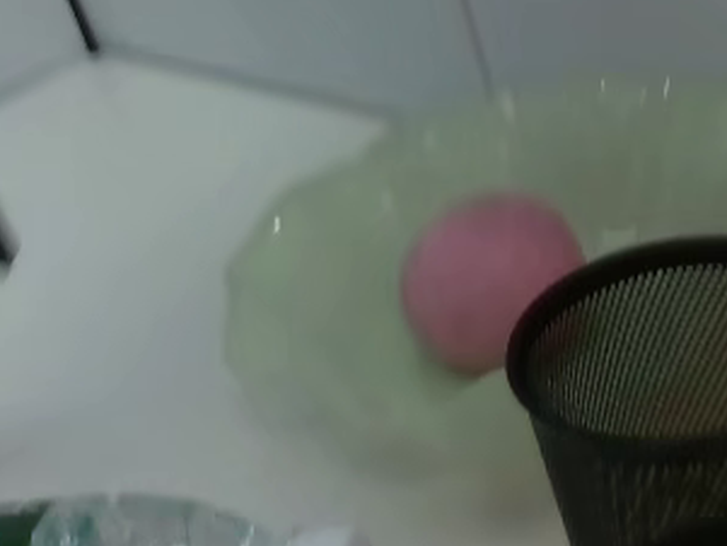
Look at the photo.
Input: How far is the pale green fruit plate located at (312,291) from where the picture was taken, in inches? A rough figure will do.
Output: around 23 inches
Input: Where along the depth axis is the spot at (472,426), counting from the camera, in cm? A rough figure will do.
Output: around 46 centimetres
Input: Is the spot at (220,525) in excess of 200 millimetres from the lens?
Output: yes
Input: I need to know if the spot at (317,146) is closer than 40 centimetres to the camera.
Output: no
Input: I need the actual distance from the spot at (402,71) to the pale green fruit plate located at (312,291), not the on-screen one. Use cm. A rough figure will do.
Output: around 19 centimetres
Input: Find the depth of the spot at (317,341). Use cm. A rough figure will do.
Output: around 56 centimetres
